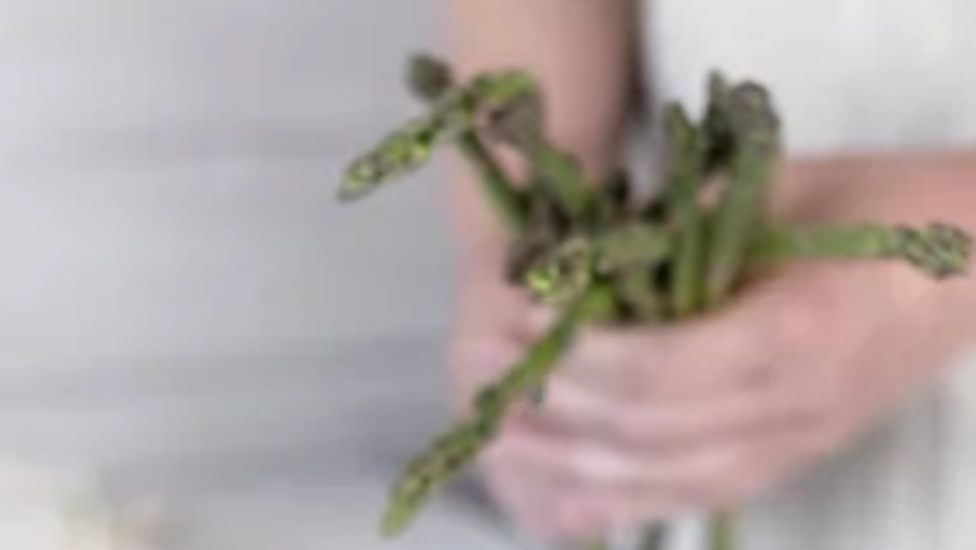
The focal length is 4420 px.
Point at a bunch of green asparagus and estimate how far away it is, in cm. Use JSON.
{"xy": [620, 246], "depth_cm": 110.2}
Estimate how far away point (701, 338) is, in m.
1.138
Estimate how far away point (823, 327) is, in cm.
114.6
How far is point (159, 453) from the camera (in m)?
1.527
